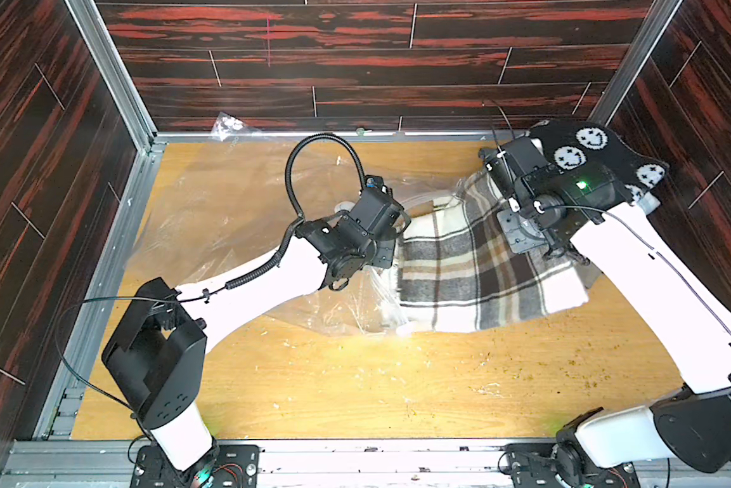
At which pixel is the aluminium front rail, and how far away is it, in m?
(297, 483), 0.744 m
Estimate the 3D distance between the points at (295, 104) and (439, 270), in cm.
54.5
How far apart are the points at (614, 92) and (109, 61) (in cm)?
117.8
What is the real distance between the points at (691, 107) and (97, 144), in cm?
122.8
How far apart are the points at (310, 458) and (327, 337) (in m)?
0.199
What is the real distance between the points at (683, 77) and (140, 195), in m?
1.218
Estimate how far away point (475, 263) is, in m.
0.883
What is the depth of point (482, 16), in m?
0.977
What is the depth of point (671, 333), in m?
0.445
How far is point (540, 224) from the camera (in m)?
0.520
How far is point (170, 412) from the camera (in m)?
0.470
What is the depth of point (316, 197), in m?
1.059
